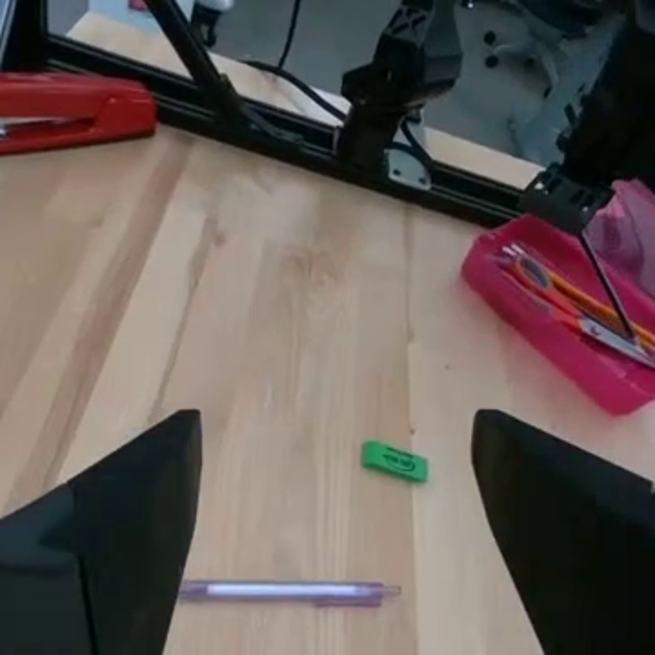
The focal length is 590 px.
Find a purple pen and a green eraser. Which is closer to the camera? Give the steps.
Purple pen: pixel (362, 594), depth: about 35.8 cm
Green eraser: pixel (382, 457), depth: about 42.2 cm
Compare the depths: 35.8 < 42.2
Closer: purple pen
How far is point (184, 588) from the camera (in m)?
0.334
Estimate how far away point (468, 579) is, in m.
0.388
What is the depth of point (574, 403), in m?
0.524
